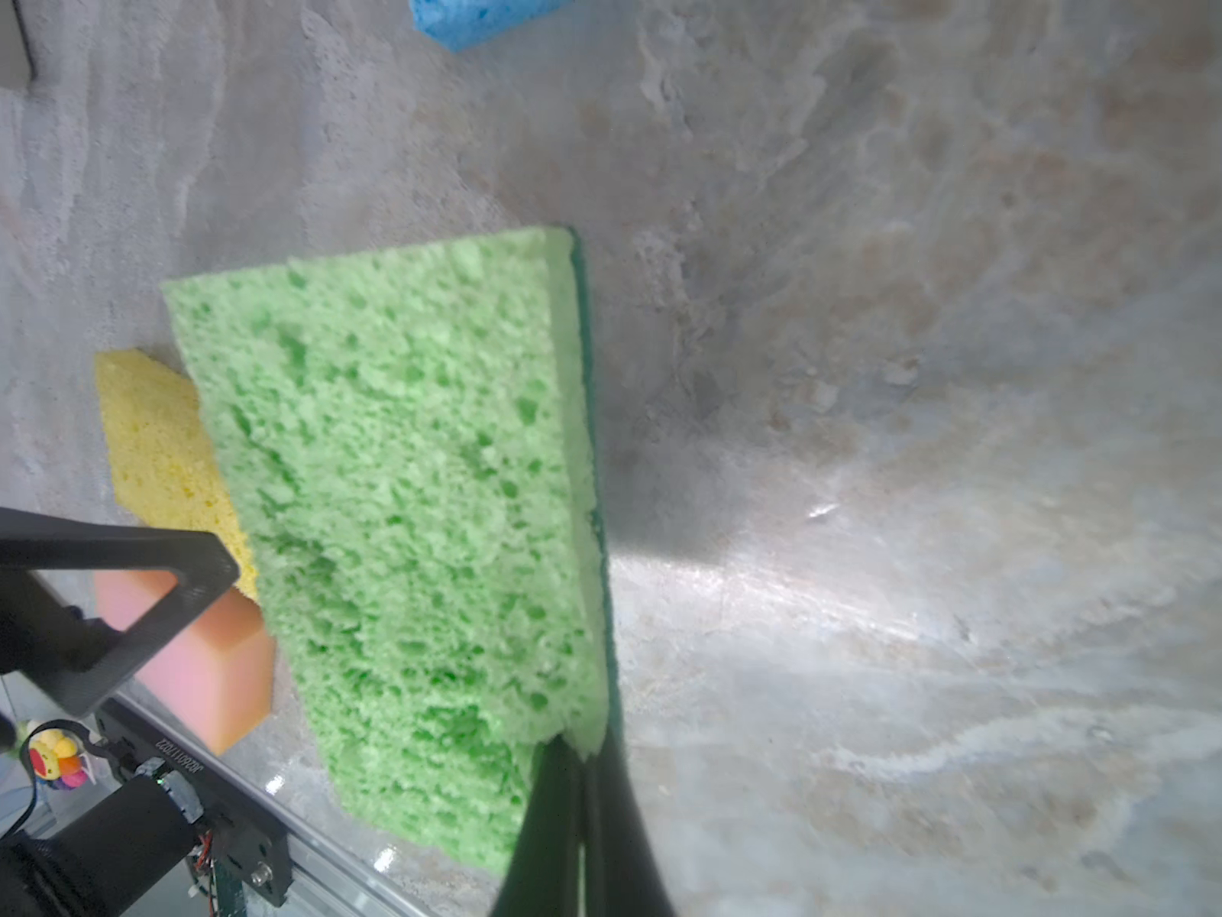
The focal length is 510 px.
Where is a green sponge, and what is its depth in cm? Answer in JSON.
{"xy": [389, 374], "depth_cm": 7.2}
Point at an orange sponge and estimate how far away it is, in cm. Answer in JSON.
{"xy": [211, 673], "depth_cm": 24.3}
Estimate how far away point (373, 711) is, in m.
0.100
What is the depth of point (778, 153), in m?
0.116
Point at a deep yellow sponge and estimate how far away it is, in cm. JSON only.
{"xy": [160, 450], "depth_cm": 23.3}
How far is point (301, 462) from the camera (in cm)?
8.6
